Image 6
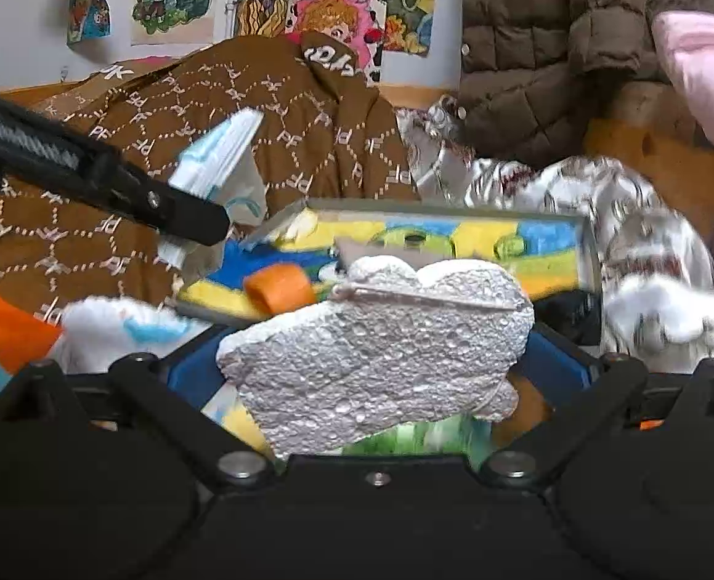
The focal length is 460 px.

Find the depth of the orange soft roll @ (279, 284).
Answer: 36.8 cm.
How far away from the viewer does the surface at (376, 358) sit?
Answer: 12.0 cm.
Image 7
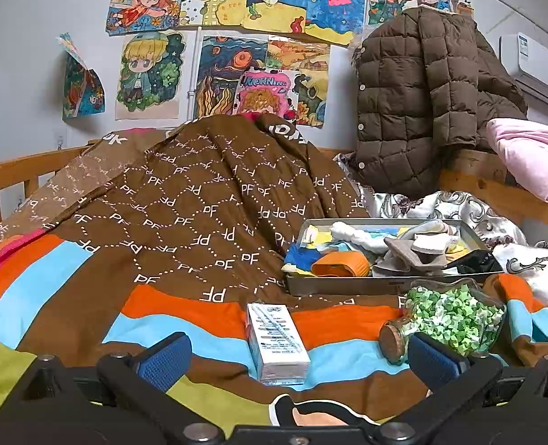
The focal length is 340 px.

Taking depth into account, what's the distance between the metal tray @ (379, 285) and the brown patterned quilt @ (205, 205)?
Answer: 39.1 cm.
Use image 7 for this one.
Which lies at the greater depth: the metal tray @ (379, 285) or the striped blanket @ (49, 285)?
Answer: The metal tray.
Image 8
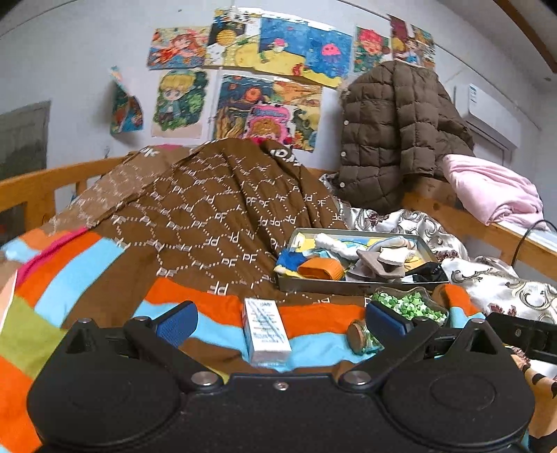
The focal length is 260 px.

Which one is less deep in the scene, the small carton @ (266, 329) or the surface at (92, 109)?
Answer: The small carton @ (266, 329).
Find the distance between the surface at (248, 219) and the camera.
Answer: 71.5 cm.
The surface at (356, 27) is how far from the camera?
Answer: 110.5 cm.
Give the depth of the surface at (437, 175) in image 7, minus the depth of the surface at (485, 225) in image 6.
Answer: 41.8 cm.
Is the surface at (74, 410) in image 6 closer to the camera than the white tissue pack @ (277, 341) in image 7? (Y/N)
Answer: Y.
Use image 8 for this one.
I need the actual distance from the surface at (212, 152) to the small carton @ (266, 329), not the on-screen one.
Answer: 76.9 cm.
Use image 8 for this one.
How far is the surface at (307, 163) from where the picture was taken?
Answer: 133.6 cm.
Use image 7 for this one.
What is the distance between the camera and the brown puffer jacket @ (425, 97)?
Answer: 91.5 cm.
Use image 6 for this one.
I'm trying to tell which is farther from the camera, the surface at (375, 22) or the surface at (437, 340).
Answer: The surface at (375, 22).
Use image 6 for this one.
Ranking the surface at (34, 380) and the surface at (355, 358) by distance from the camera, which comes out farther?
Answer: The surface at (355, 358).
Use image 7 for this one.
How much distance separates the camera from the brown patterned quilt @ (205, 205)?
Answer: 69.8 cm.
